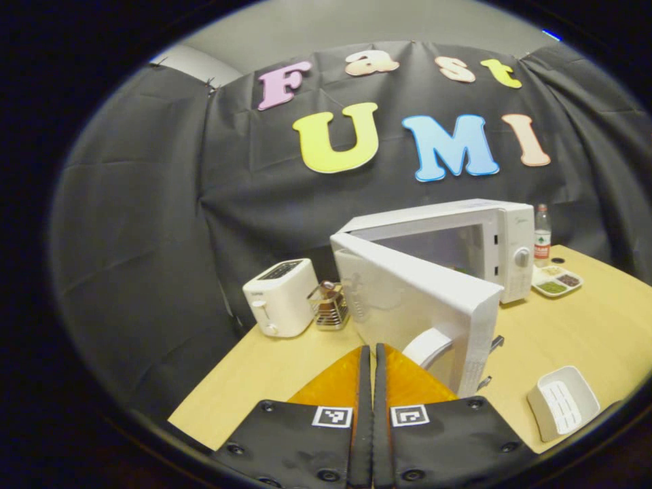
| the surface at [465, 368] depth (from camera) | 3.9 inches. |
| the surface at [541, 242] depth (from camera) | 17.0 inches. |
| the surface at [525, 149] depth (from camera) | 21.4 inches. |
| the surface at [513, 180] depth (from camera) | 23.3 inches. |
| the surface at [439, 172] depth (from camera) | 27.0 inches. |
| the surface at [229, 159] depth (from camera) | 34.0 inches. |
